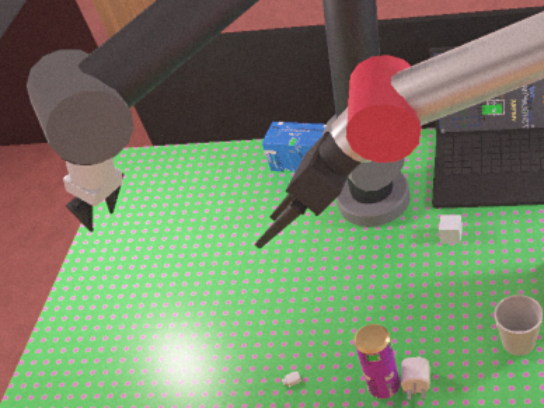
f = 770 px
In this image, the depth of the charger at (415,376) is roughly 1.14 meters.
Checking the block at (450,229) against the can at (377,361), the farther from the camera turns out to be the block.
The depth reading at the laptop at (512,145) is 1.49 meters.
